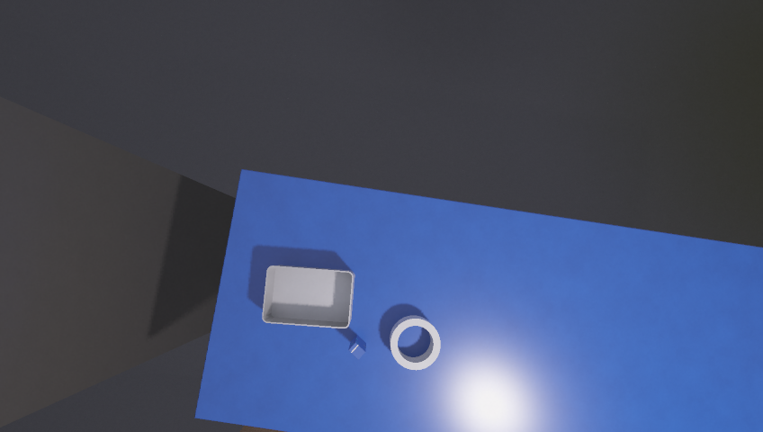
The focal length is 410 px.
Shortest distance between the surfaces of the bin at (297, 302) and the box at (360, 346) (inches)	1.3 in
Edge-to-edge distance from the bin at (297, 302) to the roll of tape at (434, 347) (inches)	3.6 in
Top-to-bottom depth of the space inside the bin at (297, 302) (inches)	2.5 in
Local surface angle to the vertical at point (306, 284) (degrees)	90 deg
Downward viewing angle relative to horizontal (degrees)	84 deg
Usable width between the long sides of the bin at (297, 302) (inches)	4.4 in
